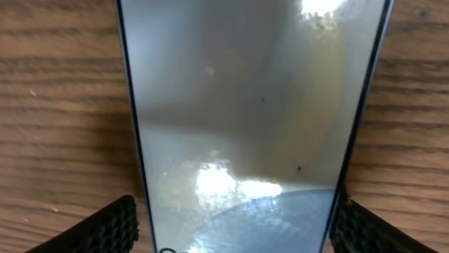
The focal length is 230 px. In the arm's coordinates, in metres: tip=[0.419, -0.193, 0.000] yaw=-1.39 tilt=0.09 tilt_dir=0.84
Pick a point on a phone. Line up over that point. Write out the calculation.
Phone: at (250, 69)
Going straight down, the gripper lands at: (223, 204)
Gap right in the picture: about 0.009 m
Gap up in the picture: about 0.056 m
Picture right, in the arm's axes = (cos(yaw), sin(yaw)) = (cos(-1.39), sin(-1.39)) = (0.180, -0.984)
Picture up, in the arm's axes = (-sin(yaw), cos(yaw)) = (0.984, 0.180)
Move = gap right * picture right + gap up * picture up = 0.009 * (0.180, -0.984) + 0.056 * (0.984, 0.180) = (0.057, 0.001) m
Target = tip + move = (0.419, -0.193) + (0.057, 0.001) = (0.476, -0.192) m
Length of the move = sqrt(0.057^2 + 0.001^2) = 0.057 m
Lined up before moving (within 0.02 m)? 0.057 >= 0.02, so no
